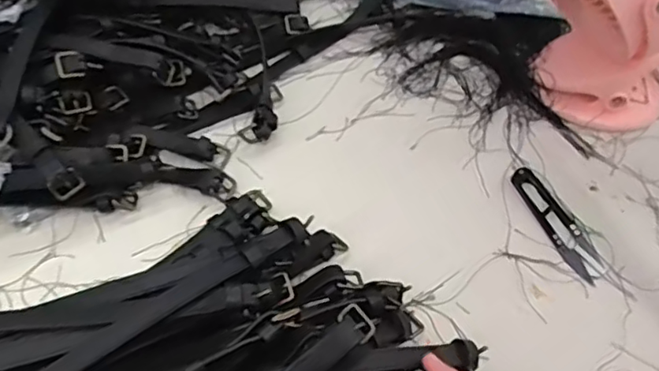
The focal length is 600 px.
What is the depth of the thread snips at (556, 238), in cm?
46.1
